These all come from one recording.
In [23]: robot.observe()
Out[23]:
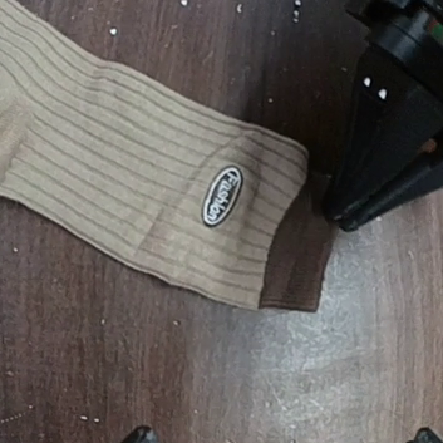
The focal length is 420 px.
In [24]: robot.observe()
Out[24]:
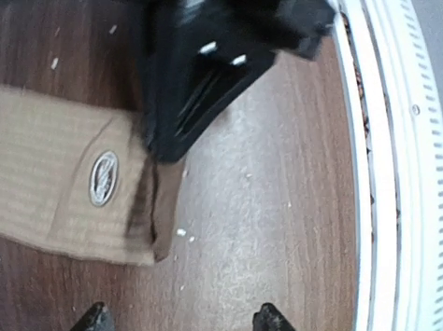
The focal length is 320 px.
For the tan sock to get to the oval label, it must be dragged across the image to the right.
